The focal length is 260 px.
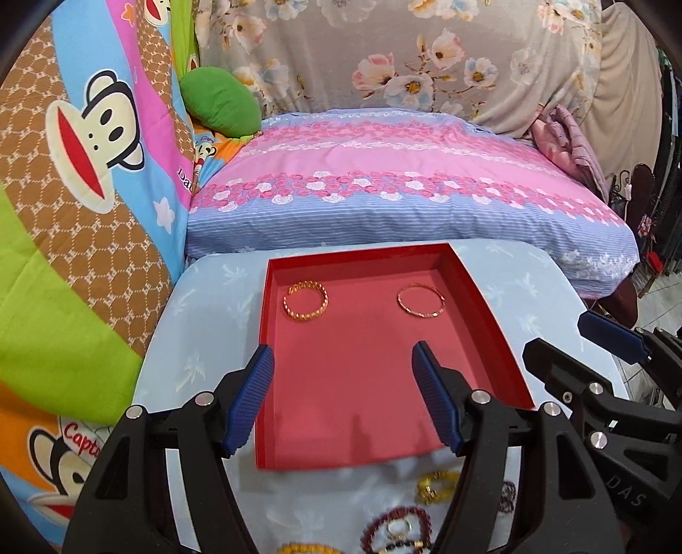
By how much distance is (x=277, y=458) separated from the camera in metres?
0.196

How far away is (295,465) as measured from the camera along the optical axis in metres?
0.191

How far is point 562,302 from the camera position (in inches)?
11.94

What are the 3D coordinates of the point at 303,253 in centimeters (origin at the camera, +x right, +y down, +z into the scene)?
(-5.7, -3.6, 39.8)

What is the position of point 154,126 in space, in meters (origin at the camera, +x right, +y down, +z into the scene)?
(-0.345, -0.277, 0.332)

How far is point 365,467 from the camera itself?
18.9cm

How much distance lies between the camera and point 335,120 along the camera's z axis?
879 millimetres

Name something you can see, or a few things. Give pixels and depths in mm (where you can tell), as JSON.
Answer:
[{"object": "chunky gold bracelet", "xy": [306, 301]}, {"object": "thin gold bangle", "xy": [421, 301]}, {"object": "cartoon monkey blanket", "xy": [85, 149]}, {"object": "red tray", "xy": [362, 369], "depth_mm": 261}, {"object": "green pillow", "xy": [222, 102], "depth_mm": 622}]

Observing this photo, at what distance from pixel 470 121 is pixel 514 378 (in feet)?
3.921

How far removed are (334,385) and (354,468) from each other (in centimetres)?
8.8

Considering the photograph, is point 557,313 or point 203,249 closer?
point 557,313

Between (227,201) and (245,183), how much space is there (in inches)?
3.03

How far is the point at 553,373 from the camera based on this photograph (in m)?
0.080

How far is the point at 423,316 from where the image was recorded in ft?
1.002

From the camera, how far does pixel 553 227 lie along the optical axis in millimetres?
420

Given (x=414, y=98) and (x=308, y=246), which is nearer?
(x=308, y=246)

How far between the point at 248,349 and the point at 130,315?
0.561ft

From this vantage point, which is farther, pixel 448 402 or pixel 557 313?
pixel 557 313
